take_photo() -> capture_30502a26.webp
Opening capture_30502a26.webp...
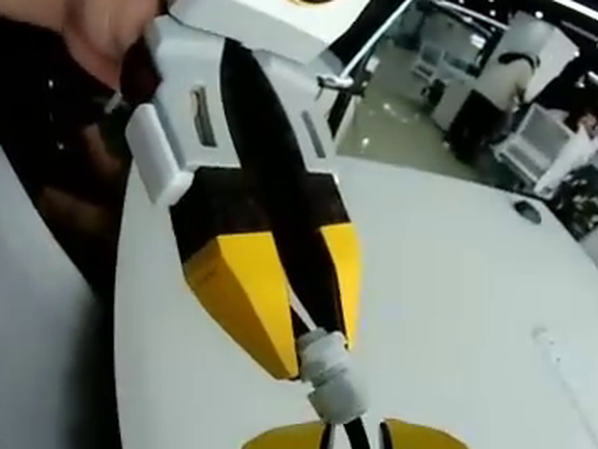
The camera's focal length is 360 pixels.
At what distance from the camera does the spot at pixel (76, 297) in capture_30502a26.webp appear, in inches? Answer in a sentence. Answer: The spot at pixel (76, 297) in capture_30502a26.webp has a depth from the camera of 11.9 inches.
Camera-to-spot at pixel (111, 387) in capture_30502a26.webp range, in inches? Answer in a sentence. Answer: The spot at pixel (111, 387) in capture_30502a26.webp sits 10.3 inches from the camera.
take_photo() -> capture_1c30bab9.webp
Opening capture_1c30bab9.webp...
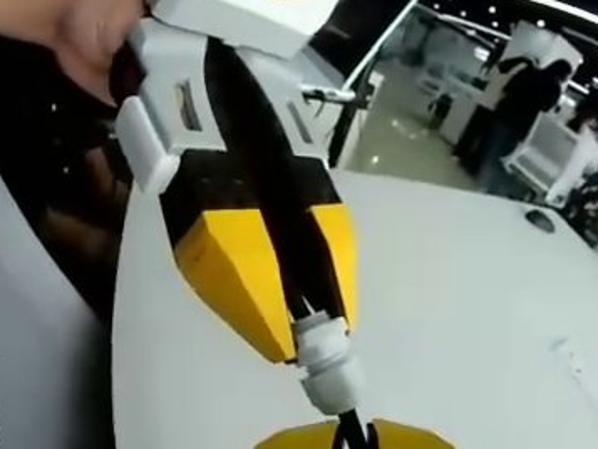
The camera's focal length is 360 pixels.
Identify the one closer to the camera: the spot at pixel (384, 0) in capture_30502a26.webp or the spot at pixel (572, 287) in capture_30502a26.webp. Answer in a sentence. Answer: Of the spot at pixel (384, 0) in capture_30502a26.webp and the spot at pixel (572, 287) in capture_30502a26.webp, the one in front from the camera's view is the spot at pixel (384, 0) in capture_30502a26.webp.
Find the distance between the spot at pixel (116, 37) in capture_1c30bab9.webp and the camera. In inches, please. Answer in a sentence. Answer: Measured from the camera, the spot at pixel (116, 37) in capture_1c30bab9.webp is 4.7 inches away.
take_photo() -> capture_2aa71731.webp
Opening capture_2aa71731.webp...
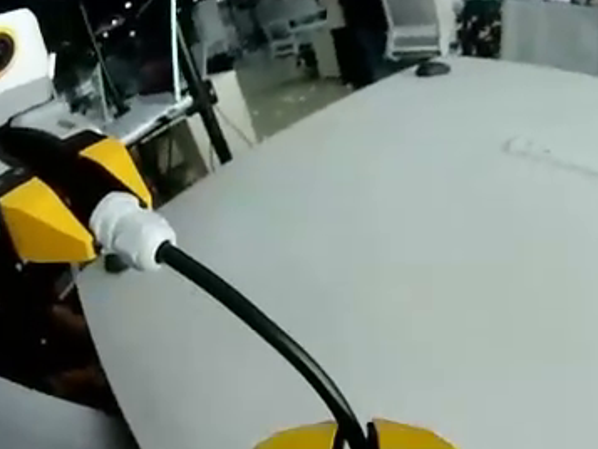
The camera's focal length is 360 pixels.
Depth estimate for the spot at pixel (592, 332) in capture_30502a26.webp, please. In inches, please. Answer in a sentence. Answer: Relative to the camera, the spot at pixel (592, 332) in capture_30502a26.webp sits at a depth of 20.7 inches.
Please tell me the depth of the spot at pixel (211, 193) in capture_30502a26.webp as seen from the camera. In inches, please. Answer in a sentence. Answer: In camera coordinates, the spot at pixel (211, 193) in capture_30502a26.webp has a depth of 4.1 inches.
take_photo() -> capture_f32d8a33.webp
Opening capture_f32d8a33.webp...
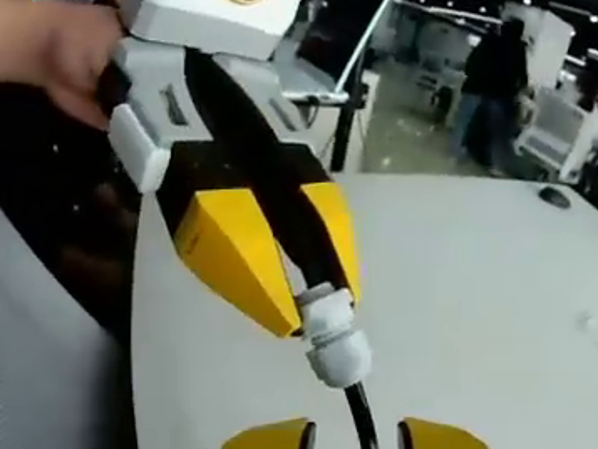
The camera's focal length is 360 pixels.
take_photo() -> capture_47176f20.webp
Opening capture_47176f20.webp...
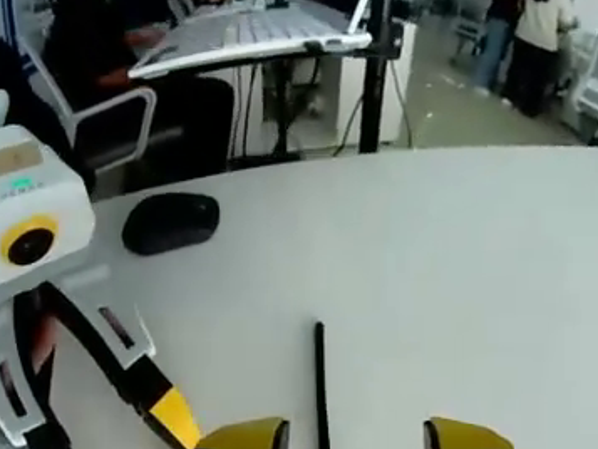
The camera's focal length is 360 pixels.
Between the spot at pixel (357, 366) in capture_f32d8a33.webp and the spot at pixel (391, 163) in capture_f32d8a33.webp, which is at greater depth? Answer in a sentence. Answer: Seen from the camera, of the spot at pixel (357, 366) in capture_f32d8a33.webp and the spot at pixel (391, 163) in capture_f32d8a33.webp the further one is the spot at pixel (391, 163) in capture_f32d8a33.webp.
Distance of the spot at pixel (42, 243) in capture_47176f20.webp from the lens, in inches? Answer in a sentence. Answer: Seen from the camera, the spot at pixel (42, 243) in capture_47176f20.webp lies at a depth of 4.5 inches.
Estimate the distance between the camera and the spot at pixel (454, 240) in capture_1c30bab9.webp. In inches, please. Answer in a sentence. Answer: Looking through the camera, the spot at pixel (454, 240) in capture_1c30bab9.webp is about 23.3 inches away.
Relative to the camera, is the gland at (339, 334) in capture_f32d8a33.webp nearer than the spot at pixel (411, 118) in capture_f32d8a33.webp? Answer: Yes.
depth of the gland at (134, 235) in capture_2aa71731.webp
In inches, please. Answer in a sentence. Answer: The gland at (134, 235) in capture_2aa71731.webp appears at a camera distance of 4.3 inches.
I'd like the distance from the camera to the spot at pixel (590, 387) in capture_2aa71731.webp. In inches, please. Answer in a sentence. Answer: The spot at pixel (590, 387) in capture_2aa71731.webp lies at roughly 6.6 inches from the camera.
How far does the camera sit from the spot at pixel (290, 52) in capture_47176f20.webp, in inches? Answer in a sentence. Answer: Seen from the camera, the spot at pixel (290, 52) in capture_47176f20.webp lies at a depth of 13.6 inches.
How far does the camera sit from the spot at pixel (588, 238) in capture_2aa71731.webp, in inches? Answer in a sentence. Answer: The spot at pixel (588, 238) in capture_2aa71731.webp appears at a camera distance of 10.7 inches.
